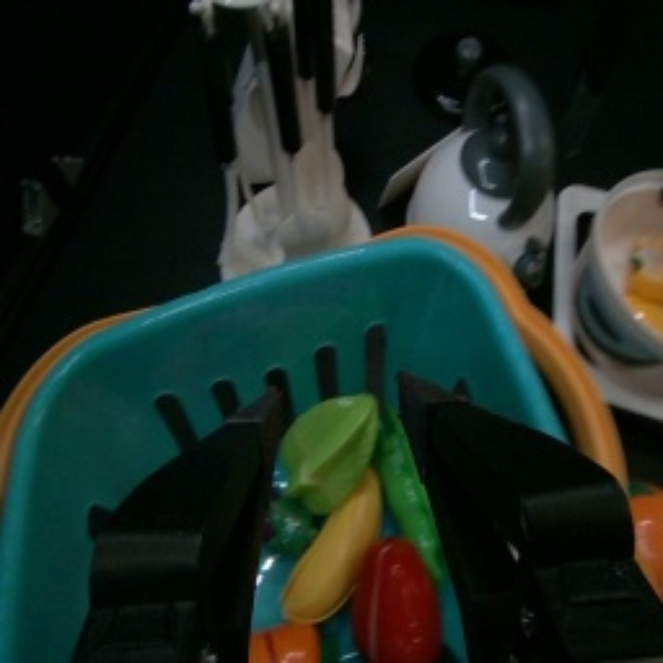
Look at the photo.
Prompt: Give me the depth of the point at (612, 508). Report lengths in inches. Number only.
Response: 2.8

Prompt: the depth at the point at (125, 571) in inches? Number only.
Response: 2.7

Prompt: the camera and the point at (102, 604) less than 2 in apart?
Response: no

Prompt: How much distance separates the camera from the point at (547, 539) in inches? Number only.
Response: 2.8

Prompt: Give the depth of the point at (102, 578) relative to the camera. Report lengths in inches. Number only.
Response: 2.7

